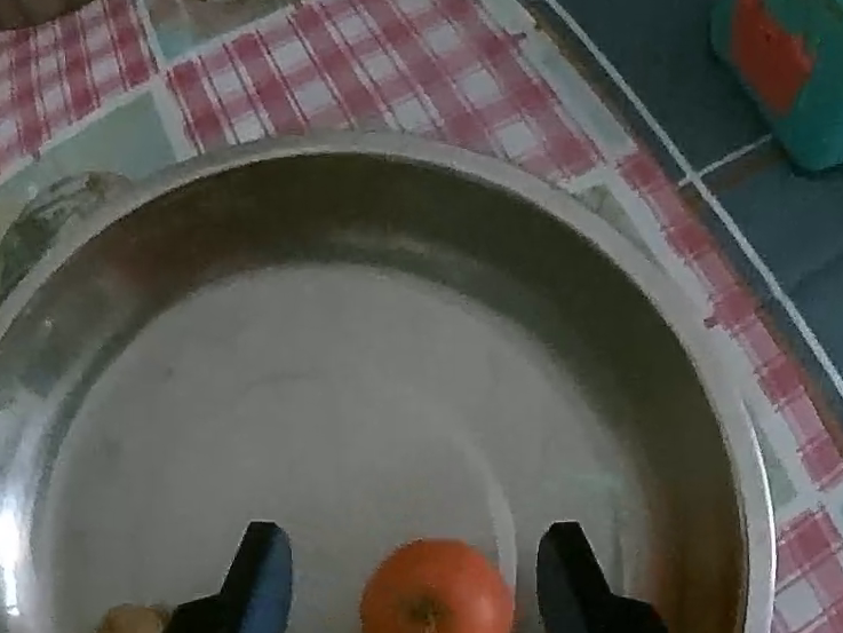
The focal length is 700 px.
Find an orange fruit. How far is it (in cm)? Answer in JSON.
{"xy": [436, 612], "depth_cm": 14.9}
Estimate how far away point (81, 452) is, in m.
0.205
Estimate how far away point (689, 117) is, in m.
0.219
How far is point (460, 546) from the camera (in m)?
0.161
